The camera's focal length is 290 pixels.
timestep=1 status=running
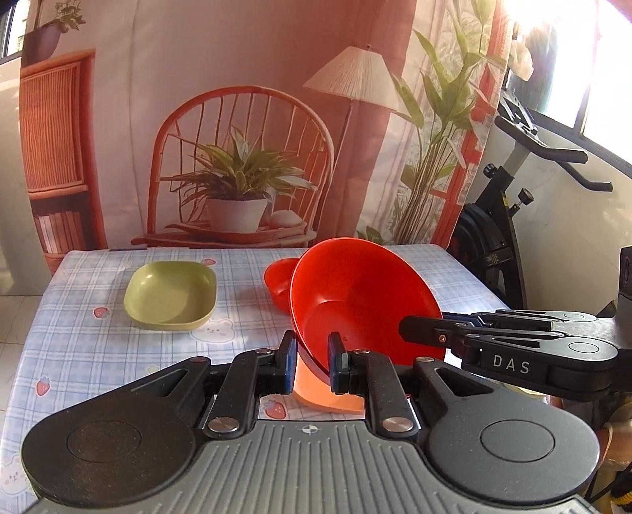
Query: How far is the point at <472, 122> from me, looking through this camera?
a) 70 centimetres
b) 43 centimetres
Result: a)
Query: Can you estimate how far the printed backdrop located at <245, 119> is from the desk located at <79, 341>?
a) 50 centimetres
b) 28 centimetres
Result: a)
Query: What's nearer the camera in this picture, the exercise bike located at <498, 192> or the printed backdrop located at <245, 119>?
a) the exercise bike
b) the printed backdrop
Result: b)
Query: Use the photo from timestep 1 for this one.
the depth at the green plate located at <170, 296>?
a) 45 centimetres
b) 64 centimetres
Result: a)
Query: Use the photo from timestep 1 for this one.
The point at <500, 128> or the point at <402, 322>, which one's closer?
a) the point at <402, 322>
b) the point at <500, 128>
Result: a)
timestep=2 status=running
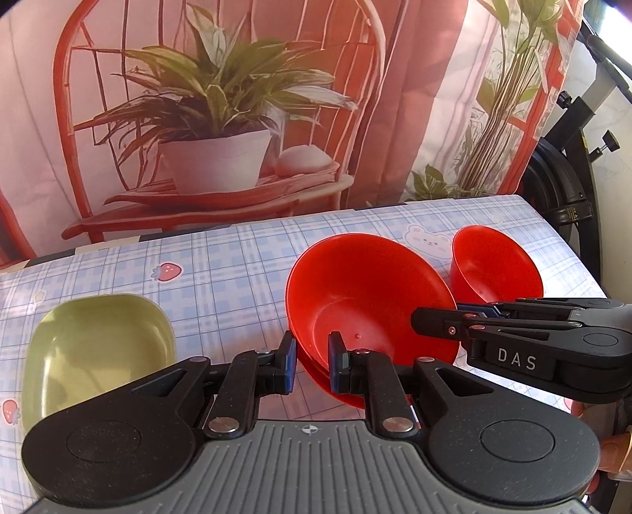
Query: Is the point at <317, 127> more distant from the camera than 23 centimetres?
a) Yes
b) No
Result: a)
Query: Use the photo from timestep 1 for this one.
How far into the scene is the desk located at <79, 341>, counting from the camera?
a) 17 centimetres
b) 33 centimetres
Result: b)
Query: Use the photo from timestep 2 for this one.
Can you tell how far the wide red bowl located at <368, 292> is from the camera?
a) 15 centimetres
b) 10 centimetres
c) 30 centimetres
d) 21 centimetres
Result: d)
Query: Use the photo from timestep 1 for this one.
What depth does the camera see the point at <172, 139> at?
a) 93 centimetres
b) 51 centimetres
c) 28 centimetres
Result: b)
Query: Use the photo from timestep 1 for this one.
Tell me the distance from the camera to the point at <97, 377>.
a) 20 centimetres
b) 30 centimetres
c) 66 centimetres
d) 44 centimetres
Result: b)
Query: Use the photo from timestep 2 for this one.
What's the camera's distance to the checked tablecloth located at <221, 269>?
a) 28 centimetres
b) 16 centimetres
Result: a)
